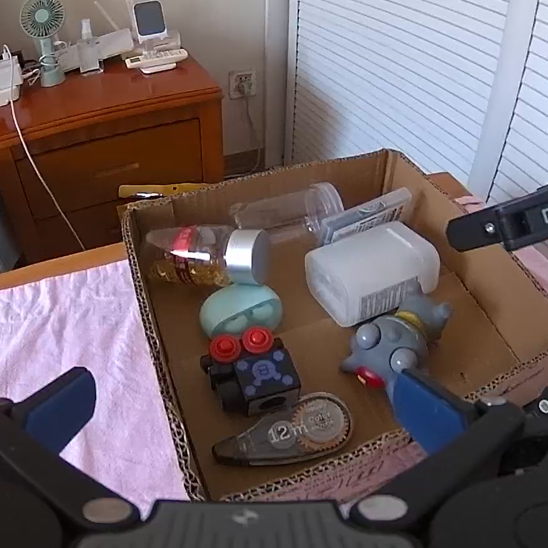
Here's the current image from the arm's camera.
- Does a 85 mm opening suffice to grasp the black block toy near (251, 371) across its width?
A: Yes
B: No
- A
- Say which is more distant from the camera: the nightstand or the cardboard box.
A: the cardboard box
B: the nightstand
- B
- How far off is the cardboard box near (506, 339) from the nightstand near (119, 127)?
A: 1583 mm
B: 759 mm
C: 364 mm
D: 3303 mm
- B
